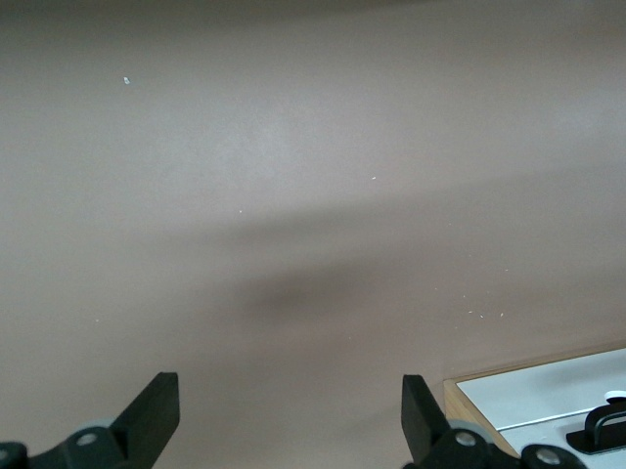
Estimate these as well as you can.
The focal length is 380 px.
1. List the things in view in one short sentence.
Two black gripper fingers and part of a wood-edged white object with a black fitting are above a smooth brownish-grey surface with a few white specks.
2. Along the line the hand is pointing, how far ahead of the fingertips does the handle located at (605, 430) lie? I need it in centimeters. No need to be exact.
22 cm
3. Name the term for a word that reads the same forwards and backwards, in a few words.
A palindrome
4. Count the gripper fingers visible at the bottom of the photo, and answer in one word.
Two
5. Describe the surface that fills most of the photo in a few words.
A smooth, slightly shiny brownish-grey surface
